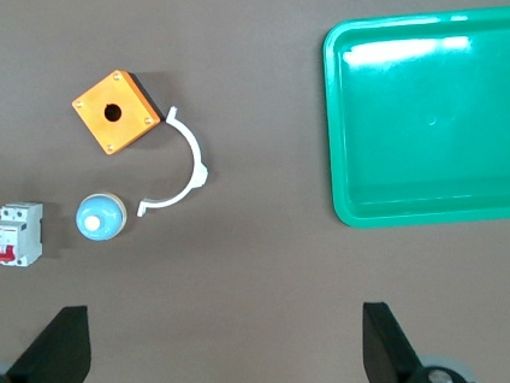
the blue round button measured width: 6.2 centimetres
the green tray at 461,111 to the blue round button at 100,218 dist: 48.8 centimetres
